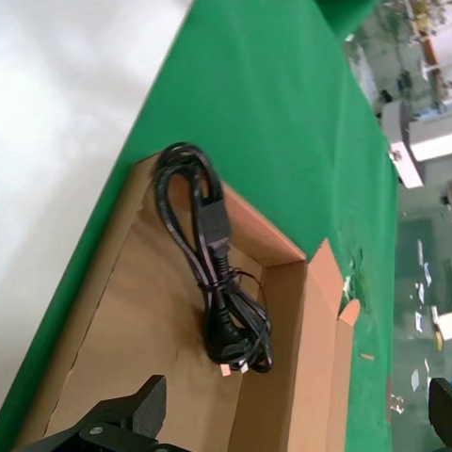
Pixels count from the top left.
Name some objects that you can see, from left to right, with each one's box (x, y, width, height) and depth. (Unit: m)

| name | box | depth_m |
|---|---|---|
| cardboard box | [18, 157, 341, 295] | 0.256 |
| black power cable | [154, 143, 118, 230] | 0.283 |
| white paper scrap | [411, 369, 8, 23] | 2.928 |

